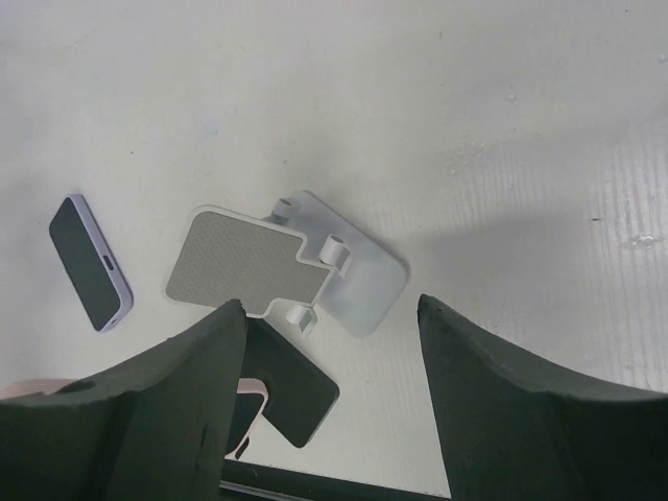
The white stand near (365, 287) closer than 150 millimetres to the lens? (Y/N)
N
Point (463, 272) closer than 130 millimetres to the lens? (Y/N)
N
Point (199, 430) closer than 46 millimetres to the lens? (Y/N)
N
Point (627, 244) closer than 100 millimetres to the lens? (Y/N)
N
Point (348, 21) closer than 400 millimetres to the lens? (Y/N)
Y
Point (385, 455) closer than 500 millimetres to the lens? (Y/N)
Y
